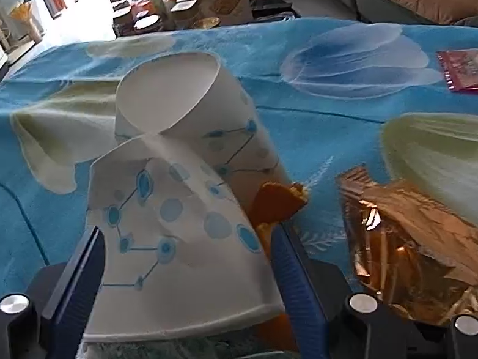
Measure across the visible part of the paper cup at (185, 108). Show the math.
True size ≈ 8.4 cm
Opposite edges: (126, 76), (279, 159)
Size in pixels = sqrt((279 - 126)^2 + (159 - 76)^2) = 174 px
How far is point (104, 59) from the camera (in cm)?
40.0
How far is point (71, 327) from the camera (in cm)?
7.9
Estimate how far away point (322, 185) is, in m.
0.191
